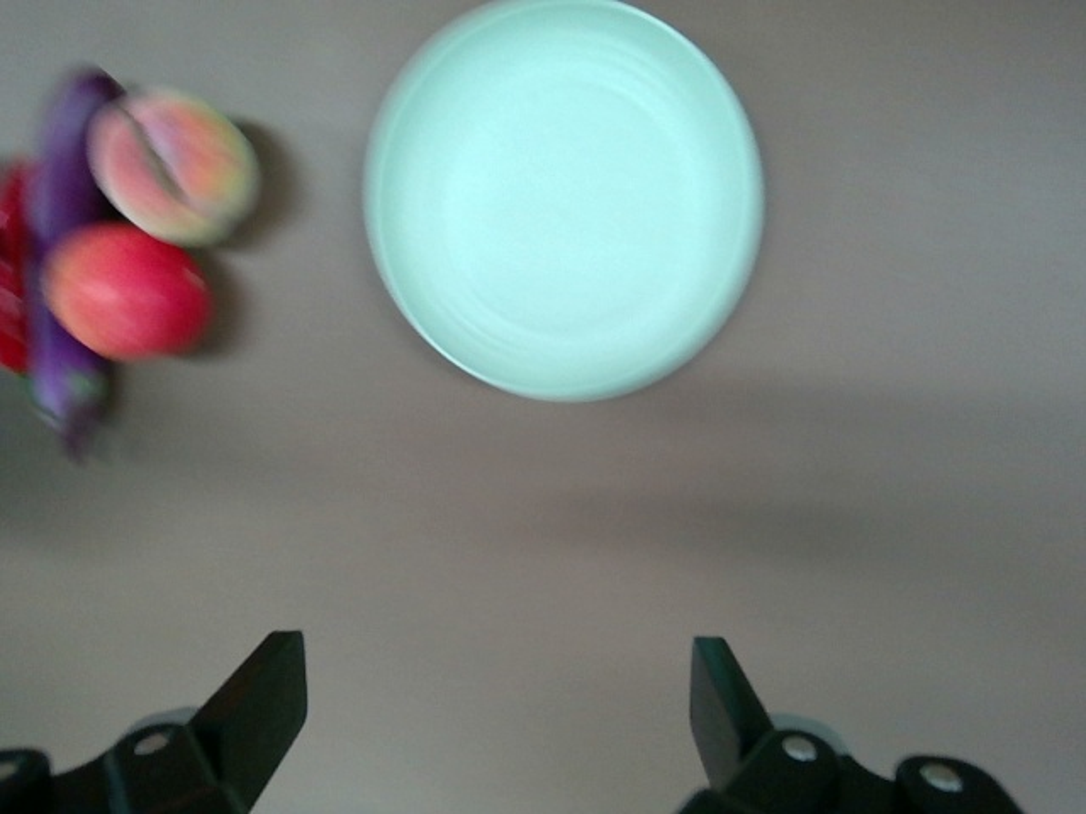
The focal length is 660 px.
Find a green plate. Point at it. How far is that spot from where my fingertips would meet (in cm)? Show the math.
Where the fingertips would meet: pixel (504, 648), depth ≈ 16.4 cm
Green plate: pixel (564, 194), depth ≈ 40.2 cm
Ahead = object depth - fingertip depth = 40.2 - 16.4 = 23.8 cm
Right of the fingertips ≈ 2.1 cm
Down from the fingertips ≈ -19.2 cm
Distance = √(ahead² + right² + down²) = √(23.8² + 2.1² + (-19.2)²) = 30.7 cm
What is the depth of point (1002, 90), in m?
0.373
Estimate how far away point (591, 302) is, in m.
0.411
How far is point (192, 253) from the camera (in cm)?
43.0
